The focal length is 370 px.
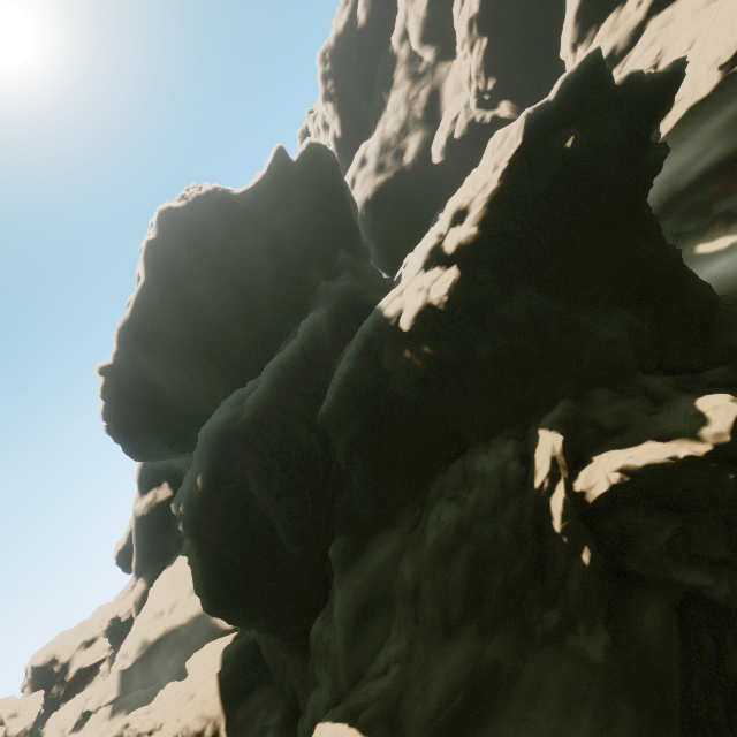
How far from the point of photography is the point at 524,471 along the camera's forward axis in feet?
54.1

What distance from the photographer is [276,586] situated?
2886 centimetres

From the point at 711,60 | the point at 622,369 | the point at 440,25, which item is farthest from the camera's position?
the point at 440,25

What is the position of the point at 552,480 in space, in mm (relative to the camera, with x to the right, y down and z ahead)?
(7593, 4642, 15234)

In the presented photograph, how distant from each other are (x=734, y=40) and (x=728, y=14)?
3.82m

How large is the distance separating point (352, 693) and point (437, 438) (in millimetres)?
13265

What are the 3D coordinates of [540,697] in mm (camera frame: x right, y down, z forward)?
(6132, 11710, 13125)

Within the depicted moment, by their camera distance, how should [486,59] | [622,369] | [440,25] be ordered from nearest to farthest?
[622,369] < [486,59] < [440,25]

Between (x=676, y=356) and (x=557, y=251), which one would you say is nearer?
(x=676, y=356)

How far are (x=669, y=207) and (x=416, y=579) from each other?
1546 inches

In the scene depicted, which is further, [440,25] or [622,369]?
[440,25]

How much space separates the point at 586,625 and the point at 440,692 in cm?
661

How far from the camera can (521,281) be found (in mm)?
22344

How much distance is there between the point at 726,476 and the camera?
40.8ft

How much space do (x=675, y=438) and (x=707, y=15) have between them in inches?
1349

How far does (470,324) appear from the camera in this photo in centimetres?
2111

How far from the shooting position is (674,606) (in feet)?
41.4

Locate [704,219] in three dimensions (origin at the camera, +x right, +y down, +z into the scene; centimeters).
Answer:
(2935, -1304, 3222)

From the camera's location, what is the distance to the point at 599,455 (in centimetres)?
1473

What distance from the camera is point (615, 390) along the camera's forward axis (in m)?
17.0

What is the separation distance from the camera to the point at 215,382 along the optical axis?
42281mm

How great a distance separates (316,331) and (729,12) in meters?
35.6

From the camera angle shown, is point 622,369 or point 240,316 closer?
point 622,369
